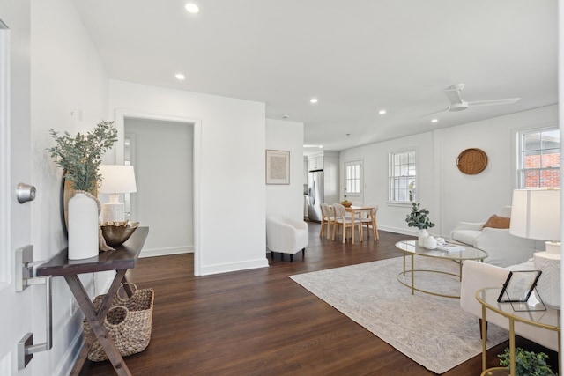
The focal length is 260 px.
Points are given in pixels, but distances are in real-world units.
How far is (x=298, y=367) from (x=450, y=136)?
6011mm

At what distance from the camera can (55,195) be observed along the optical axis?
166 cm

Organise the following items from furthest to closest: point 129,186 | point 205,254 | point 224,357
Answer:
point 205,254
point 129,186
point 224,357

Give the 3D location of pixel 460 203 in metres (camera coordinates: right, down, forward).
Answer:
(3.92, 0.35, 5.76)

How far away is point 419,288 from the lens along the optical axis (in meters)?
3.14

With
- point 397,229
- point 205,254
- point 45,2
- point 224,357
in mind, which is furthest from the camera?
point 397,229

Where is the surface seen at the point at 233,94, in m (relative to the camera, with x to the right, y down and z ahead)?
(-0.70, -1.36, 3.80)

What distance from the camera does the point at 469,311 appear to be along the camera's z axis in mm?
2100

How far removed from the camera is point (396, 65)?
2957mm

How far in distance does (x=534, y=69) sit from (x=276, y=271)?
13.3 feet

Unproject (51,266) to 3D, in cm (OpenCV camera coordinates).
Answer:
(-112, 38, 127)

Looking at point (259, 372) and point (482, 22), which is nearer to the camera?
point (259, 372)

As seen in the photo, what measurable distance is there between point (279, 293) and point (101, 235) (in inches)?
79.6

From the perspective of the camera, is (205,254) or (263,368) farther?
(205,254)

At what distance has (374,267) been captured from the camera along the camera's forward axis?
13.2ft

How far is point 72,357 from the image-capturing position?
1846 millimetres

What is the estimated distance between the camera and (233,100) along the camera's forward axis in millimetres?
3947

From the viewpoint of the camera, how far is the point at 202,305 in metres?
2.77

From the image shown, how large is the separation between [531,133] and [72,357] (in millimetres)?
6905

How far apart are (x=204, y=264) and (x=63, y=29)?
2921 millimetres

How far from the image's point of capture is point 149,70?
3.04 meters

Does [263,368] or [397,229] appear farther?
[397,229]

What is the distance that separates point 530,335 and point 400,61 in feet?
8.61
